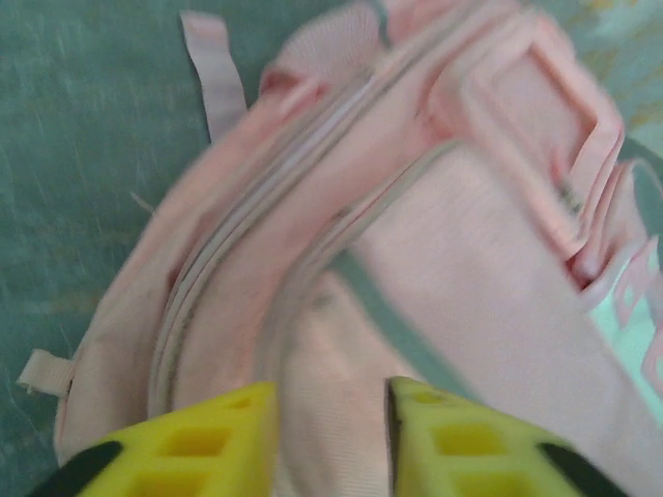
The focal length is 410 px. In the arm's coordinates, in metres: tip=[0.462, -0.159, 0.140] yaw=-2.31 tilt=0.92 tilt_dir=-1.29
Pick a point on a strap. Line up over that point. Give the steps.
Strap: at (47, 373)
Where the gripper would land: (298, 397)
Error right in the image ≈ -0.058 m
Error up in the image ≈ 0.007 m
Image right, in the arm's axes = (cos(yaw), sin(yaw)) = (cos(-2.31), sin(-2.31)) = (-0.674, -0.739)
Image up, in the arm's axes = (-sin(yaw), cos(yaw)) = (0.739, -0.674)
Move = error right × image right + error up × image up = -0.058 × (-0.674, -0.739) + 0.007 × (0.739, -0.674) = (0.044, 0.038) m
Target = tip + move = (0.462, -0.159) + (0.044, 0.038) = (0.506, -0.121) m
Distance to move = √(0.044² + 0.038²) = 0.058 m
Lined up to begin with (within 0.02 m)? 0.058 ≥ 0.02, so no
